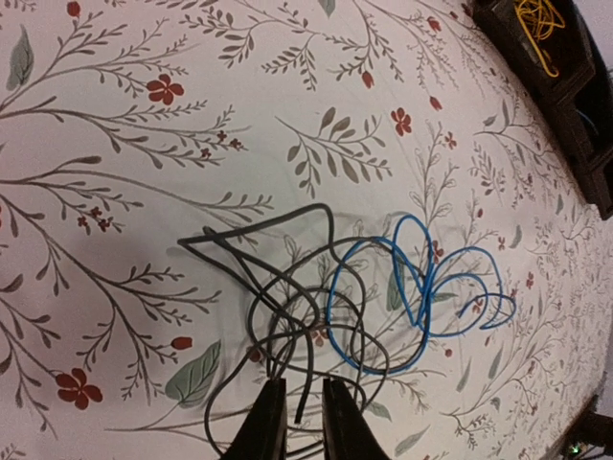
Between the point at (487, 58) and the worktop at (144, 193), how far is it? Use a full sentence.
The worktop at (144, 193) and the point at (487, 58) sit about 29.0cm from each other.

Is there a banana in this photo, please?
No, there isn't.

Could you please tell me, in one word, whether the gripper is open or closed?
Open

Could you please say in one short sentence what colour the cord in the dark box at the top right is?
The cord in the box is yellow.

